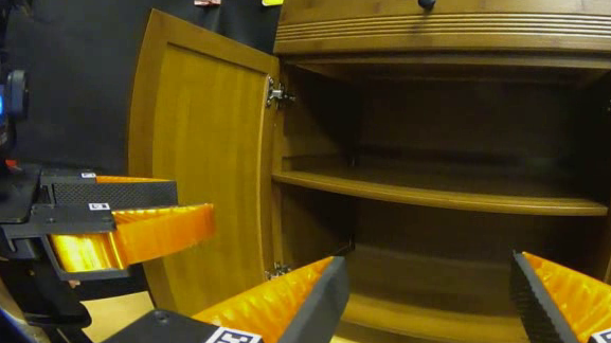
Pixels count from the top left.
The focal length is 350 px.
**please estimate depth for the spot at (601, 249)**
0.308 meters

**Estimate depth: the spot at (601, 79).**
0.347 meters

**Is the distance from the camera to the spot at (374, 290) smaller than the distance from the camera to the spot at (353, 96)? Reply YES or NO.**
YES

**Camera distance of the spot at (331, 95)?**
0.732 meters

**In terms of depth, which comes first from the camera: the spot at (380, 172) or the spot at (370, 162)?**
the spot at (380, 172)

